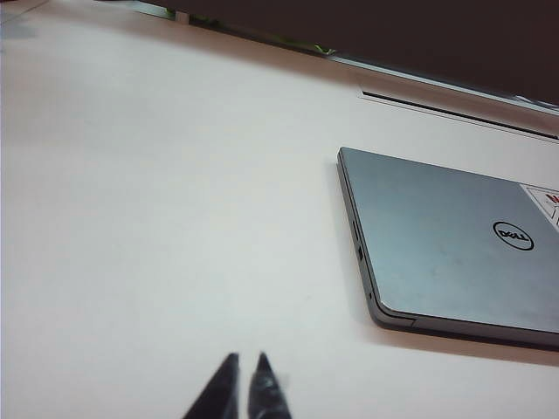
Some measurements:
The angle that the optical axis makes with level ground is 38 degrees.
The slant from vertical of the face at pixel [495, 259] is 90 degrees.
